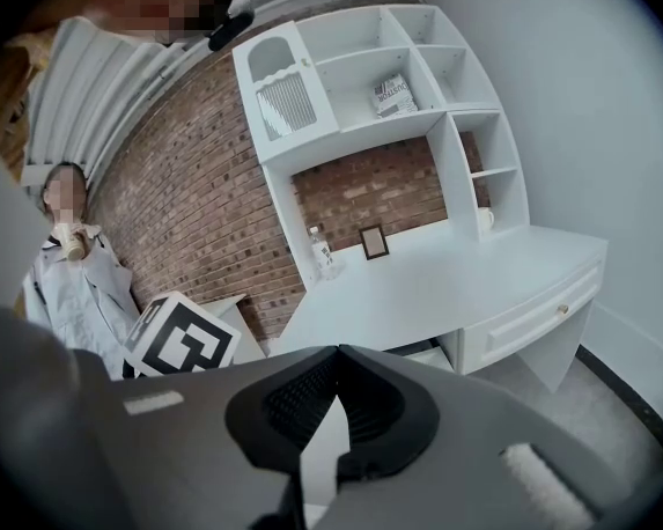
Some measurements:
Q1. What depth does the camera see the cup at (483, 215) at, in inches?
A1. The camera is separated from the cup at (483, 215) by 21.9 inches.

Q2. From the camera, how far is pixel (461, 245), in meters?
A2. Pixel (461, 245) lies at roughly 0.572 meters from the camera.

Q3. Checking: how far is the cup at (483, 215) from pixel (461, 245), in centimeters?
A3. The actual distance between the cup at (483, 215) and pixel (461, 245) is close to 17.4 centimeters.

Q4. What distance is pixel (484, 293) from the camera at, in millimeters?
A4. Pixel (484, 293) sits 297 millimeters from the camera.

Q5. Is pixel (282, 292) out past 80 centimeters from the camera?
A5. yep

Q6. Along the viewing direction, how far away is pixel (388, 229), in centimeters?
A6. In camera coordinates, pixel (388, 229) has a depth of 84.9 centimeters.

